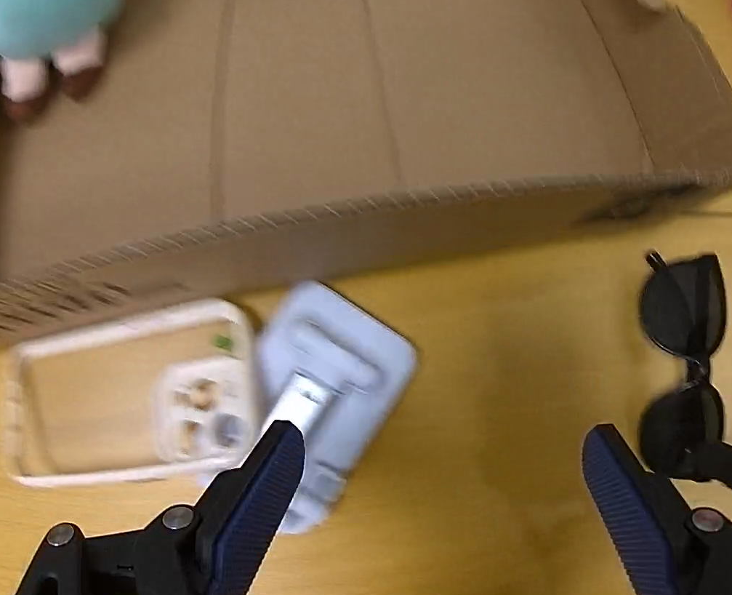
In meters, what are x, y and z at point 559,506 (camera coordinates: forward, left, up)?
(0.194, -0.095, -0.107)

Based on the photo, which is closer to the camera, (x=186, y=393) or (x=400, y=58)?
(x=186, y=393)

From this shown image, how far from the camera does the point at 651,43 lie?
0.204 m

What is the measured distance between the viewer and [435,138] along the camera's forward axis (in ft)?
0.716

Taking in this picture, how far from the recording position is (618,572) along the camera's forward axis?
189 mm

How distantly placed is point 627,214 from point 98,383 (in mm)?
275

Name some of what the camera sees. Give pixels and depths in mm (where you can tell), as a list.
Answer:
- pale blue phone stand [332,391]: 186 mm
- open cardboard box [324,237]
- clear phone case [127,391]

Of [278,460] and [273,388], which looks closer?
[278,460]

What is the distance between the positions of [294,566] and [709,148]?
0.309 meters

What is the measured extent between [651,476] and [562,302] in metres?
0.149

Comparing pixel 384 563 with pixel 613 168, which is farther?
pixel 613 168

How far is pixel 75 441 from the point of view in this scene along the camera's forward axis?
7.25 inches

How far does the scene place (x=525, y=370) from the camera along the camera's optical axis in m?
0.206

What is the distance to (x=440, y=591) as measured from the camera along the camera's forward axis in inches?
7.20

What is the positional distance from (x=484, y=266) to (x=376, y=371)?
0.075m

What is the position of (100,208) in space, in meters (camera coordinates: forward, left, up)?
(0.197, 0.137, 0.044)

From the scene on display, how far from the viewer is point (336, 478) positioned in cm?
18.0

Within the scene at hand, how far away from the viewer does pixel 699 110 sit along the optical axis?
18.5 cm
